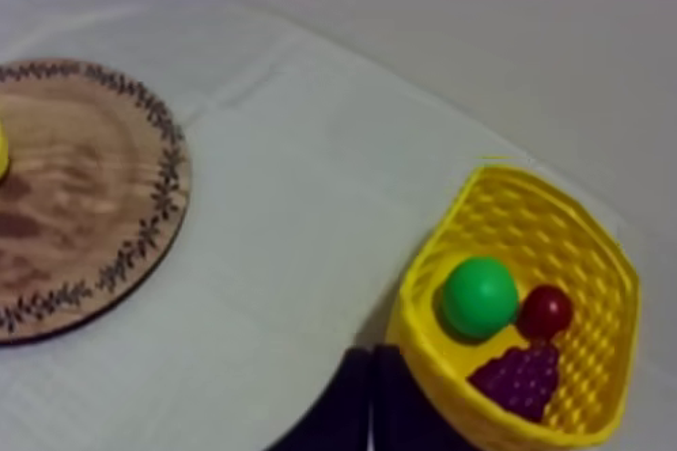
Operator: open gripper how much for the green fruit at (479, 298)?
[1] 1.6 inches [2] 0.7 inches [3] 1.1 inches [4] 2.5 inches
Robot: [4] 2.5 inches
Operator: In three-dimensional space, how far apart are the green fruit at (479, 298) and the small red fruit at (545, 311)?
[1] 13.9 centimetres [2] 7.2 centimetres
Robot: [2] 7.2 centimetres
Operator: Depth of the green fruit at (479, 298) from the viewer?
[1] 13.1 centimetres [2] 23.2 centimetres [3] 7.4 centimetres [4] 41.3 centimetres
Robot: [4] 41.3 centimetres
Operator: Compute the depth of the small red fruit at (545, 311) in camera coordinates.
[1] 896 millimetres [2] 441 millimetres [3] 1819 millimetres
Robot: [2] 441 millimetres
